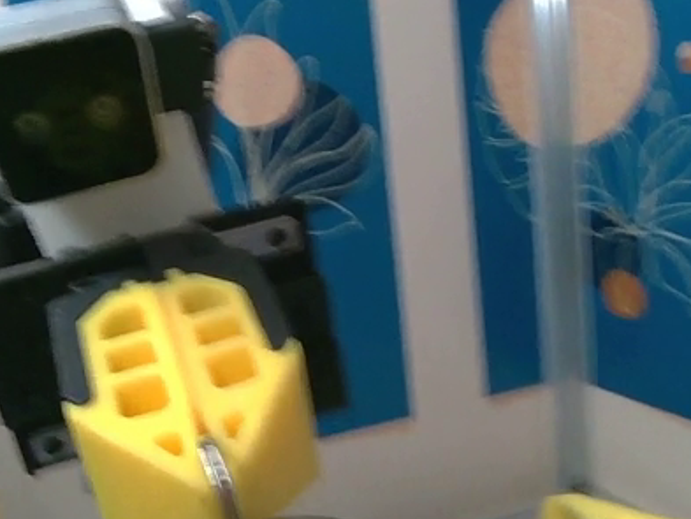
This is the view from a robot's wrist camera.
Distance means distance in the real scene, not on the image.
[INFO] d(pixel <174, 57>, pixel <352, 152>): 677 millimetres
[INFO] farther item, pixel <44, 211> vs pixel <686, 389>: Pixel <686, 389>
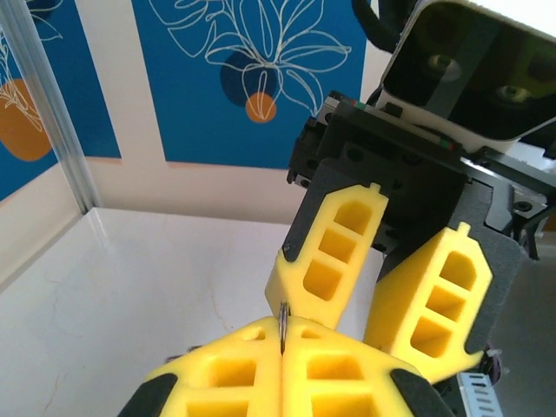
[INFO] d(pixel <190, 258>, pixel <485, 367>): 537 millimetres
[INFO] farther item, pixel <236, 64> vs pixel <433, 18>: Pixel <236, 64>
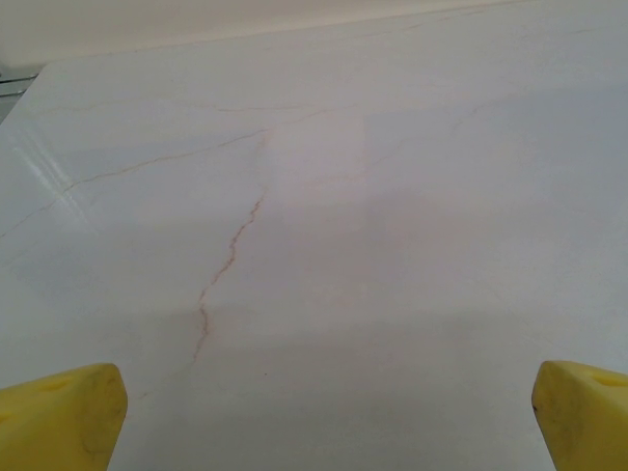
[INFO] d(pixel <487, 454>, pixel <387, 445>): 33 millimetres
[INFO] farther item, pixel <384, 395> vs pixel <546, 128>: Pixel <546, 128>
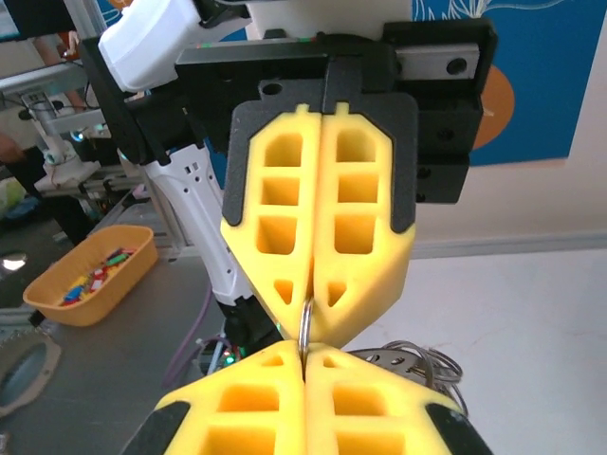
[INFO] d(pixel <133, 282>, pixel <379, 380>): 764 millimetres
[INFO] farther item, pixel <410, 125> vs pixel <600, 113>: Pixel <600, 113>
